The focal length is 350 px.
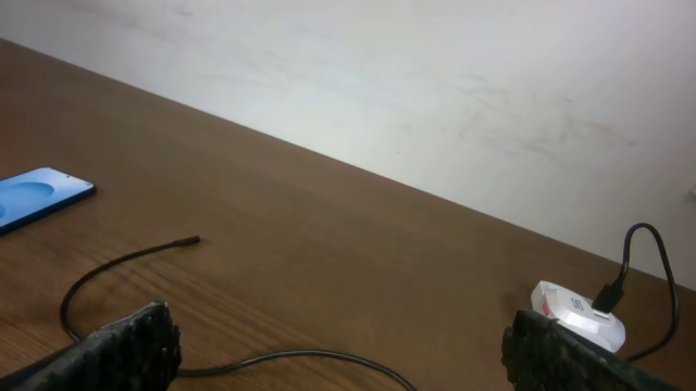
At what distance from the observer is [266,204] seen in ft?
1.545

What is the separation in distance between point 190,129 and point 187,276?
14.76 inches

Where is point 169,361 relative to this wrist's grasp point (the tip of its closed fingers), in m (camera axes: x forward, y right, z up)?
(-0.002, -0.047, -0.010)

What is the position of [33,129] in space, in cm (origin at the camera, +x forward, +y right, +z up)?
(49.3, -44.0, 9.1)

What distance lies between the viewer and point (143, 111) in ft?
2.122

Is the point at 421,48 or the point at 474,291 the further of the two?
the point at 421,48

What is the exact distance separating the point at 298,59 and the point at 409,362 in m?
0.514

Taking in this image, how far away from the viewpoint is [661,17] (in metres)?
0.455

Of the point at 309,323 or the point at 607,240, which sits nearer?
the point at 309,323

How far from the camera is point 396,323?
34.1cm

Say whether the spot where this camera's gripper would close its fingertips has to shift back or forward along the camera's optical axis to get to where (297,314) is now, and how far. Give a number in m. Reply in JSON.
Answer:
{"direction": "forward", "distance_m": 0.227}

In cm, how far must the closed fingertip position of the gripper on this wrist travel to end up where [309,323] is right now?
23.7

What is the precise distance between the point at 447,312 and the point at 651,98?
0.428 metres

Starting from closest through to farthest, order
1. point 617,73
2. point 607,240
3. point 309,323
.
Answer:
point 309,323
point 617,73
point 607,240

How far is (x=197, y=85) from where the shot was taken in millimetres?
700

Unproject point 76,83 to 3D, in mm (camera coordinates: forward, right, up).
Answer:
(690, -529, 220)

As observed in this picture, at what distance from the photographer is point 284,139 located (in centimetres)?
68.6

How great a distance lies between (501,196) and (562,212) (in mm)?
99

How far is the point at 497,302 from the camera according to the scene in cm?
40.8

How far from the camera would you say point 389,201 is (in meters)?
0.570

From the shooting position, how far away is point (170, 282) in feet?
1.042

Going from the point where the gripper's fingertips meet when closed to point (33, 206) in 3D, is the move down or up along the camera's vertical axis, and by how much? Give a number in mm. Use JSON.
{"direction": "up", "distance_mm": 22}

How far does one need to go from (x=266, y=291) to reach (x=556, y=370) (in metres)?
0.293

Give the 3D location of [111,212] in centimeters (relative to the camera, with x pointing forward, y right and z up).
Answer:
(38.1, -25.4, -2.0)

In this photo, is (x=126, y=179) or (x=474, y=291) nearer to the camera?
(x=474, y=291)

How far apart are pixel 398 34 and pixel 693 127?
1.430ft

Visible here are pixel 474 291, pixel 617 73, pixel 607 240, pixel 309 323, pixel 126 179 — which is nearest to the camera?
pixel 309 323
